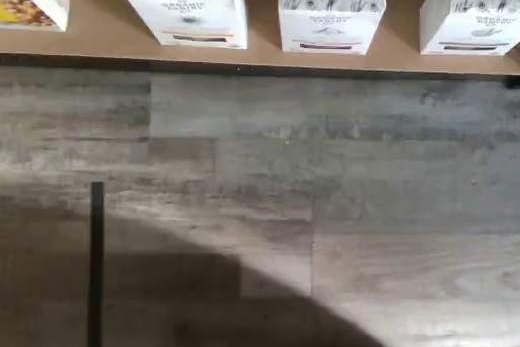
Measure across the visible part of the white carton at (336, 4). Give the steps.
True span ≈ 11.9 cm
Edge pixels: (279, 2), (385, 6)
Span in the image = √((385 - 279)² + (6 - 2)²) = 106 px
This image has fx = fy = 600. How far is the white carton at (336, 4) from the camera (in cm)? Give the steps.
Distance = focal length × true span / span in the image = 600 × 11.9 / 106 = 67.4 cm
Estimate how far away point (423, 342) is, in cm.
89.7
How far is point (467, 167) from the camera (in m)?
0.928
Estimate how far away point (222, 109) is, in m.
0.915
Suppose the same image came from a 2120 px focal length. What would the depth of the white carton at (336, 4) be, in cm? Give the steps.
Distance = focal length × true span / span in the image = 2120 × 11.9 / 106 = 238.0 cm
